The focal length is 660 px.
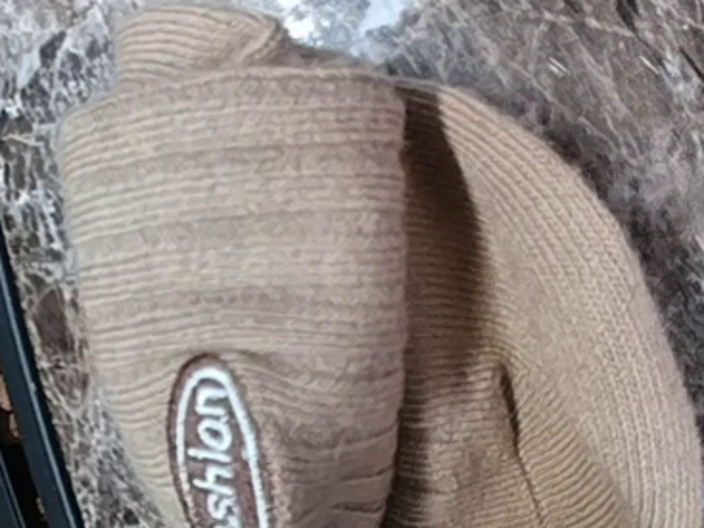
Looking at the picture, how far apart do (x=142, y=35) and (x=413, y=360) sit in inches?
1.82

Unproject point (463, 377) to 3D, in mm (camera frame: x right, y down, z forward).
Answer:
(13, 13, 73)

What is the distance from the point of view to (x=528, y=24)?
0.253 ft

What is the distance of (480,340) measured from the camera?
7.3cm

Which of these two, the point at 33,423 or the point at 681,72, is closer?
the point at 681,72

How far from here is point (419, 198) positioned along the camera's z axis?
73mm

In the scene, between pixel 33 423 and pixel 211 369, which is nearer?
pixel 211 369

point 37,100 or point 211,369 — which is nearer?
point 211,369

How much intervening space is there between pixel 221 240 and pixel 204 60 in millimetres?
19

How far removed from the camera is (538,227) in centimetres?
6.6

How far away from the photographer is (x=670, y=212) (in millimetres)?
75

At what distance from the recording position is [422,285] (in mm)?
73

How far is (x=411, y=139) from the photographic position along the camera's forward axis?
0.071 m

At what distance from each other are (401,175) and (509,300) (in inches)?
0.73

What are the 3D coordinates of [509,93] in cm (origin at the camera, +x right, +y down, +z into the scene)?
(2.0, -2.1, 8.0)

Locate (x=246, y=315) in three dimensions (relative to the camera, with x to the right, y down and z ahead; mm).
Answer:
(-10, 5, 61)

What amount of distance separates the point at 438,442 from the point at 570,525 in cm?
1.8

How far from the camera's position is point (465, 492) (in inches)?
2.90

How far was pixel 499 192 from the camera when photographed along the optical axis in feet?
0.224

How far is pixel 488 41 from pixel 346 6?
19 mm

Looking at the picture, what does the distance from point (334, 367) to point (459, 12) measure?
0.048 metres
